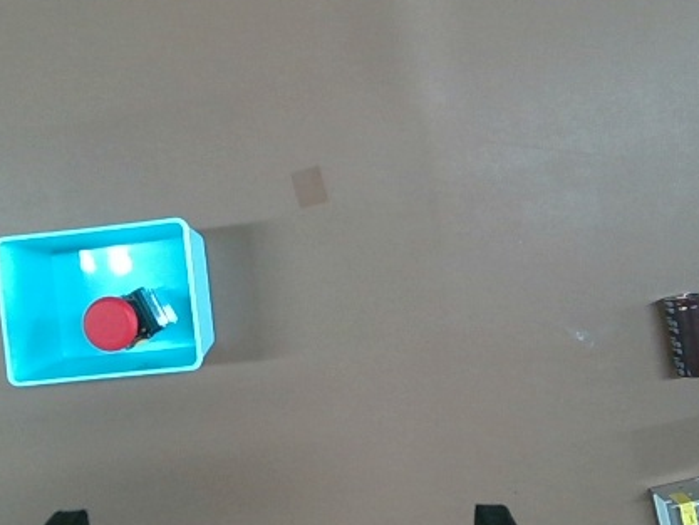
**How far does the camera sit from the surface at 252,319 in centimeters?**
approximately 52.6 centimeters

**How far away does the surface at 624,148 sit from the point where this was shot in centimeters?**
approximately 51.8 centimeters

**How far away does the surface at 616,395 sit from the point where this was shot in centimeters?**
approximately 52.0 centimeters

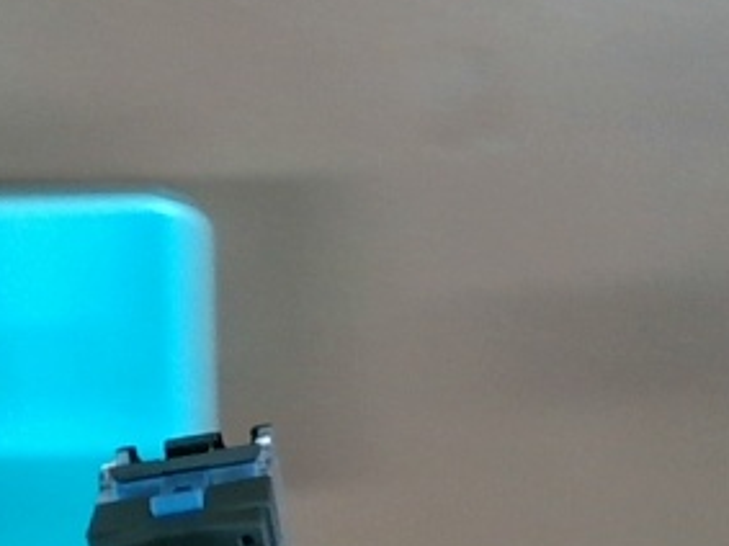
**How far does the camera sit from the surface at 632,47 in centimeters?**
approximately 32.7 centimeters

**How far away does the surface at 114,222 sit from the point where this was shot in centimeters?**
approximately 32.0 centimeters

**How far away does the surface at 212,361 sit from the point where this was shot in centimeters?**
approximately 33.6 centimeters

